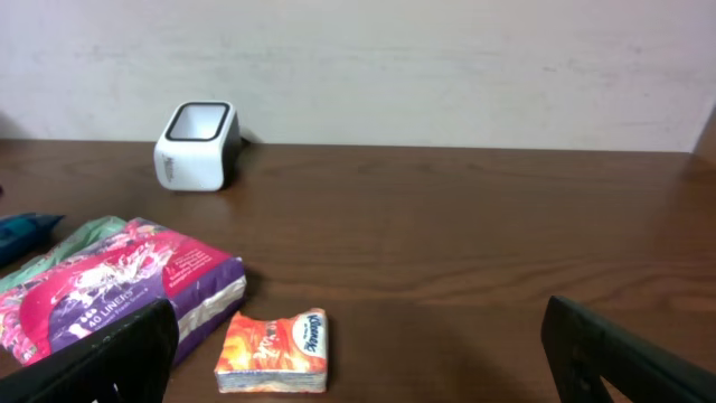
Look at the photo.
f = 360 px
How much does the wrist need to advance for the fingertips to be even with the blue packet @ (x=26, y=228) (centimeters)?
23.6 centimeters
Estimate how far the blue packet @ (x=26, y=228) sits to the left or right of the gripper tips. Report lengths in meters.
left by 0.325 meters
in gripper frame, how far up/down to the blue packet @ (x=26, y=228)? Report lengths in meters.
down by 0.101 meters
